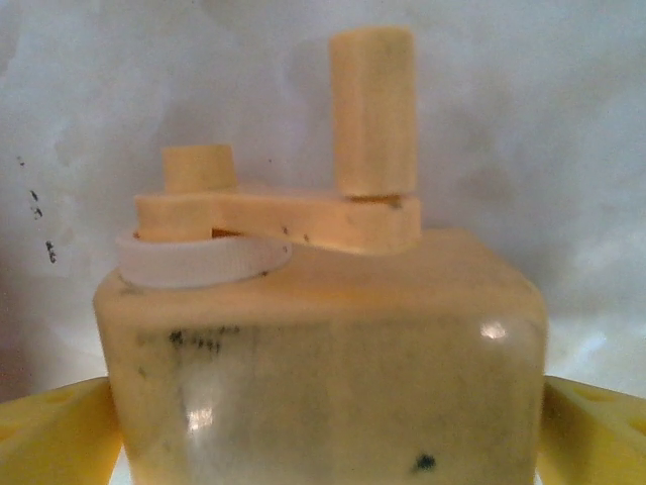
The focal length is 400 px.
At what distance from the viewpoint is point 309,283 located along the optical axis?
6.8 cm

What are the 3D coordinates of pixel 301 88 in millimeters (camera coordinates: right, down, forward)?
(-5, -39, 97)

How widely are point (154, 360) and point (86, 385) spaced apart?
3.0cm

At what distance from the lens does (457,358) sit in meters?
0.06

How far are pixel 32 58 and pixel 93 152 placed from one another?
0.03m

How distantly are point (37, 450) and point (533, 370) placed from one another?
0.08 meters

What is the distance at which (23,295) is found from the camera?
0.12 metres

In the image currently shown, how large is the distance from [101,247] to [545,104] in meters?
0.12

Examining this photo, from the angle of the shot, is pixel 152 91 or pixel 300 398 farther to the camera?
pixel 152 91

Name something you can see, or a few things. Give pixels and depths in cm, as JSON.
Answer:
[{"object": "cream block", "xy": [323, 354], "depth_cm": 6.4}]

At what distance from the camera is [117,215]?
10.8 cm

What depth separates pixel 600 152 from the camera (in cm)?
9.7

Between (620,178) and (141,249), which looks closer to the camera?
(141,249)

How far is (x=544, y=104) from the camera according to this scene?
95mm

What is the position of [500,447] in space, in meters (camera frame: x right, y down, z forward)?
(0.030, 0.034, 0.067)

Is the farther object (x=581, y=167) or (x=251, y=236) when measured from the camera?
(x=581, y=167)

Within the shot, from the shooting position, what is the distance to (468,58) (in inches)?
3.65

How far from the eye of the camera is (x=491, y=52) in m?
0.09
